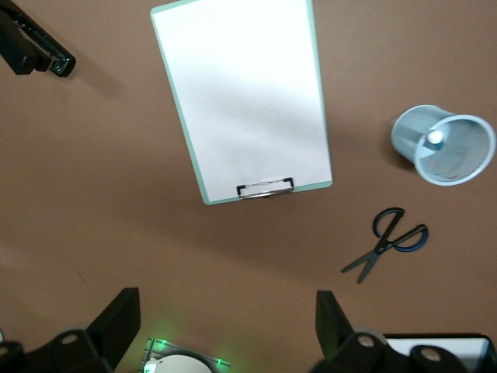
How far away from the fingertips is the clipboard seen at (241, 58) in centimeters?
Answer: 36.6 cm.
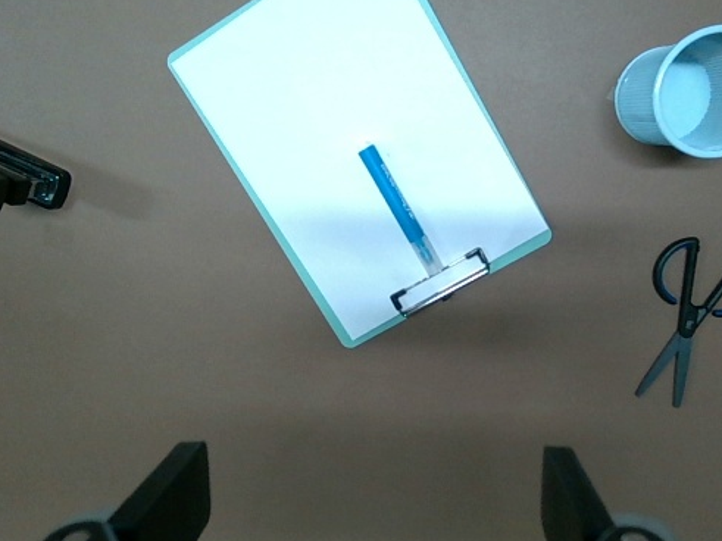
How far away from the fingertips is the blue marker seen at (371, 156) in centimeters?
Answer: 36.2 cm.
